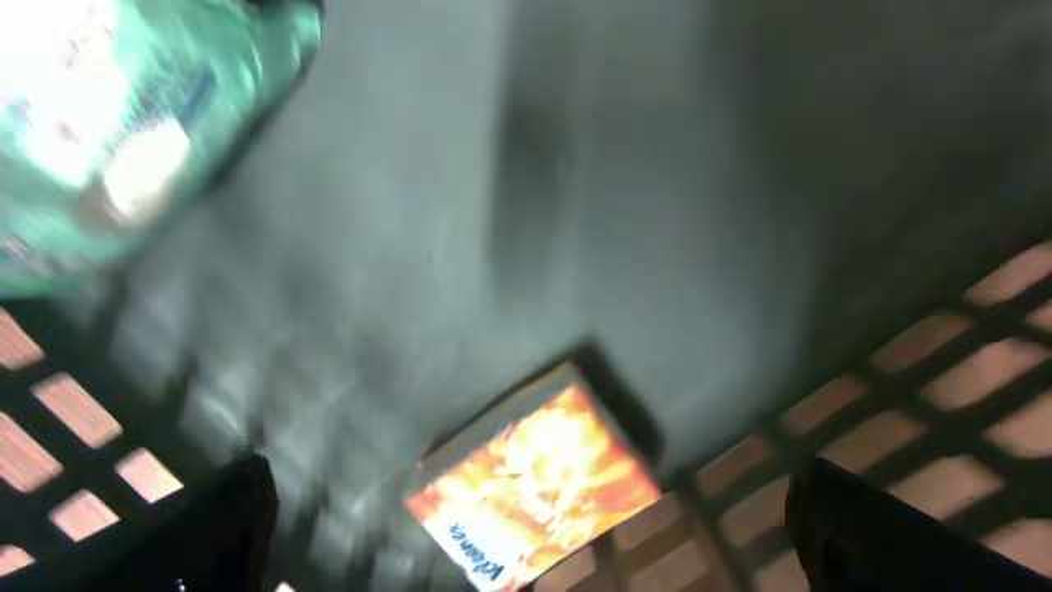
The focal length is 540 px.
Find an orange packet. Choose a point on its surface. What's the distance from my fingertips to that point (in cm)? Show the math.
Where the fingertips would meet: at (525, 486), depth ~ 9.5 cm
Orange packet: at (535, 477), depth ~ 19.4 cm
Ahead = object depth - fingertip depth = 19.4 - 9.5 = 9.9 cm
Right of the fingertips ~ 0.3 cm
Down from the fingertips ~ 3.2 cm
Straight-line distance = sqrt(ahead**2 + right**2 + down**2) = sqrt(9.9**2 + 0.3**2 + 3.2**2) = 10.4 cm
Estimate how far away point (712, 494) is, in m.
0.189
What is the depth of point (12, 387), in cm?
17.4
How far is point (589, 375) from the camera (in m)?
0.202
